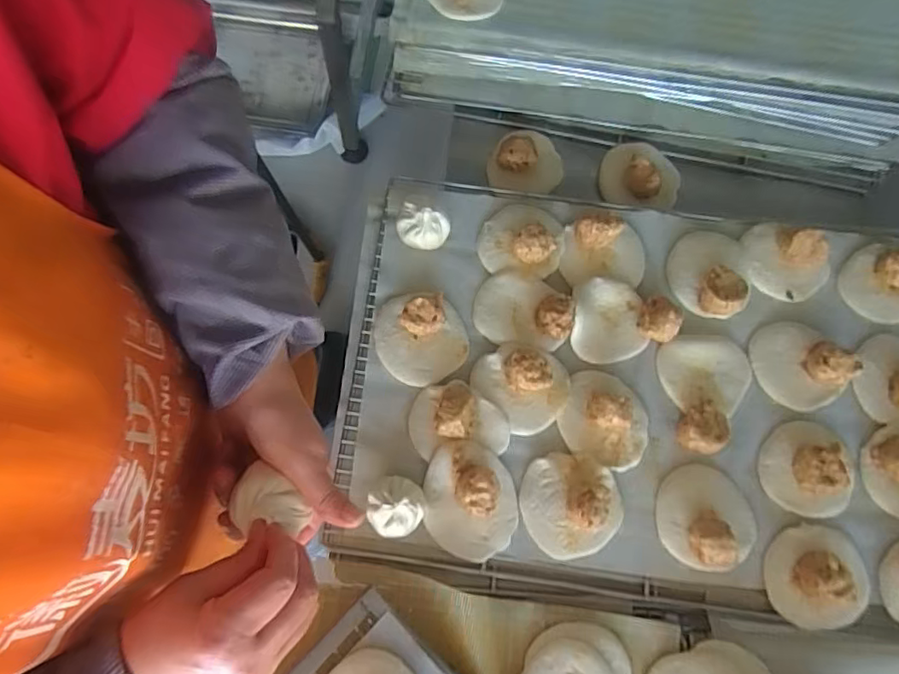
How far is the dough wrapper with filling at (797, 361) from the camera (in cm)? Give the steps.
Endpoints: (749, 337), (841, 394)
True size: about 10.5 cm
Apparent size = sqrt((841 - 749)^2 + (394 - 337)^2) = 108 px
Focal length: about 570 px
Distance = focal length * true size / apparent size = 570 * 10.5 / 108 = 55.4 cm
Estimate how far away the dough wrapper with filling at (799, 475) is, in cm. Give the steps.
Endpoints: (755, 471), (854, 471)
True size: about 9.1 cm
Apparent size = 854 - 755 = 99 px
Distance = focal length * true size / apparent size = 570 * 9.1 / 99 = 52.4 cm
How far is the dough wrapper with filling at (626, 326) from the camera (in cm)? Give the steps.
Endpoints: (573, 320), (681, 320)
True size: about 10.8 cm
Apparent size = 681 - 573 = 108 px
Distance = focal length * true size / apparent size = 570 * 10.8 / 108 = 57.0 cm
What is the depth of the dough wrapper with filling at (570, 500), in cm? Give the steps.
Endpoints: (565, 453), (565, 561)
True size: about 9.8 cm
Apparent size = 561 - 453 = 108 px
Distance = focal length * true size / apparent size = 570 * 9.8 / 108 = 51.7 cm
